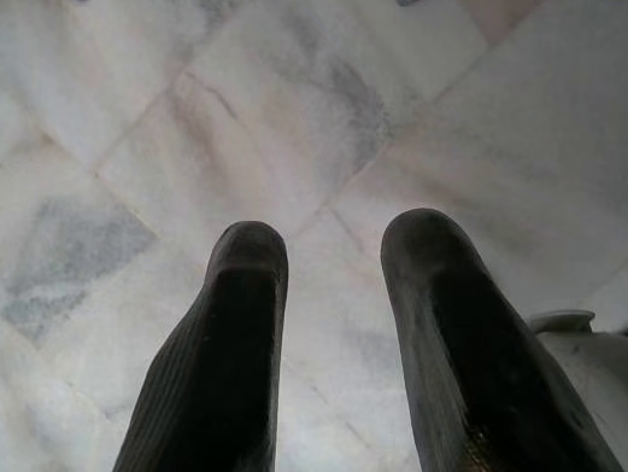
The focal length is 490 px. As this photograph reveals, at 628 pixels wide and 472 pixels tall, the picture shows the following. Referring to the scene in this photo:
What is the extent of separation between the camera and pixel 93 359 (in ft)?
2.346

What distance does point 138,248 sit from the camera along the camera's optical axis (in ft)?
2.286

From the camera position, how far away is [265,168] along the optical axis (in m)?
0.672

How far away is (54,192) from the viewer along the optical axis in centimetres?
70.5

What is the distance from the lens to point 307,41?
0.659 metres

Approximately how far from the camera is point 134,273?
700 mm

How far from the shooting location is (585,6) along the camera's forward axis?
2.055ft

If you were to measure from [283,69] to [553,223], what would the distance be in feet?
1.338

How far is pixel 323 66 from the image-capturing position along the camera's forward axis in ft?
2.159

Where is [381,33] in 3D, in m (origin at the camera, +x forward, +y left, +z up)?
(0.650, -0.089, 0.269)

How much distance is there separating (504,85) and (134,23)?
511 mm

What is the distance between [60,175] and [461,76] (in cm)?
57.3

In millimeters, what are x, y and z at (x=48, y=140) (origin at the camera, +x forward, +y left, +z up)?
(701, 384, 138)

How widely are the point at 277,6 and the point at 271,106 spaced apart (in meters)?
0.137

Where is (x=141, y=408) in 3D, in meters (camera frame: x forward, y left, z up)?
(0.075, 0.026, -0.026)

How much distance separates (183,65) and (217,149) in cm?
12.5

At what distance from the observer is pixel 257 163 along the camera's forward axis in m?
0.673

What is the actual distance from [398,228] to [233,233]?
0.034m
